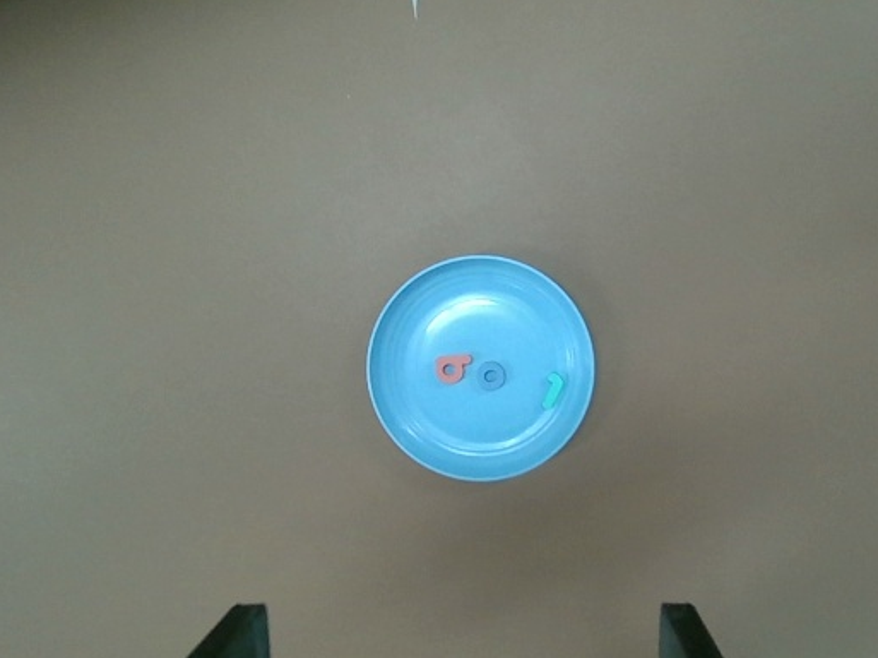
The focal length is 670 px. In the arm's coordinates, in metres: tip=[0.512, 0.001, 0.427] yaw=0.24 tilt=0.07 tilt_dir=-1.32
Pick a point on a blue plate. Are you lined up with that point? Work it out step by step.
Blue plate: at (481, 352)
Spot straight below the gripper: (496, 360)
Offset right in the picture ≈ -0.013 m
Offset up in the picture ≈ 0.008 m
Picture right, in the arm's axes = (cos(yaw), sin(yaw)) = (cos(0.24), sin(0.24)) = (0.971, 0.238)
Picture up, in the arm's axes = (-sin(yaw), cos(yaw)) = (-0.238, 0.971)
Move = offset right · picture right + offset up · picture up = -0.013 · (0.971, 0.238) + 0.008 · (-0.238, 0.971) = (-0.015, 0.005) m
Goal = tip + move = (0.512, 0.001) + (-0.015, 0.005) = (0.497, 0.006) m
Length of the move = √((-0.015)² + 0.005²) = 0.016 m
Lined up (within 0.02 m)? 0.016 < 0.02, so yes
